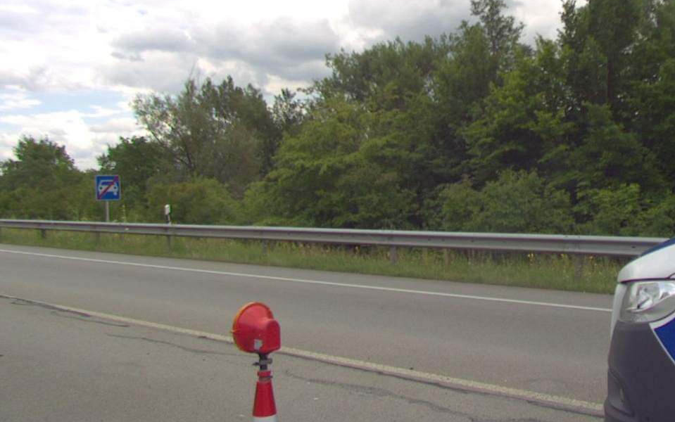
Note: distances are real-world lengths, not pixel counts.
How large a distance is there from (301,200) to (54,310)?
512 inches

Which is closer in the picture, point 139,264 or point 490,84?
point 139,264

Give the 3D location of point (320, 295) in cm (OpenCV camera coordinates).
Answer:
(-23, 123, 1069)

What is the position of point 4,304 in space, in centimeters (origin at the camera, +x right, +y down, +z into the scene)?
(-472, 130, 1083)

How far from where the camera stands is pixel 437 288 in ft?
36.9

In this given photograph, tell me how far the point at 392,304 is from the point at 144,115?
46.2 meters

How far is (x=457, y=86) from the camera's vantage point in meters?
20.9

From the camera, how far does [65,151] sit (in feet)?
225

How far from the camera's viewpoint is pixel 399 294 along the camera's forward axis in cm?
1042

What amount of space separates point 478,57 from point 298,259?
8670 millimetres

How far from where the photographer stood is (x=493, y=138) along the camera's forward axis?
61.7ft

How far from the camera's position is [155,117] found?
172 ft

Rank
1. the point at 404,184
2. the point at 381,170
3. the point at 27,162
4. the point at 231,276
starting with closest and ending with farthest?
the point at 231,276, the point at 381,170, the point at 404,184, the point at 27,162

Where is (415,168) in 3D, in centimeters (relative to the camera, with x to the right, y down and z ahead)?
(238, -126, 2119)

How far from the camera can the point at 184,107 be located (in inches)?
2184

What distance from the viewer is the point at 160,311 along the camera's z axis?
9827 millimetres

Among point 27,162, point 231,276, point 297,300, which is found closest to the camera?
point 297,300

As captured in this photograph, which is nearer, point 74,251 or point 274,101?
point 74,251

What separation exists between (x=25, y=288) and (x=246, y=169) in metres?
43.3

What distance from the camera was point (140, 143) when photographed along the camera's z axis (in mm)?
51367

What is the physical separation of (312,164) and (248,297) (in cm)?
1069

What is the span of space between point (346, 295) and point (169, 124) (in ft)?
142

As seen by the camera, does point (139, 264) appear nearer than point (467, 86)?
Yes
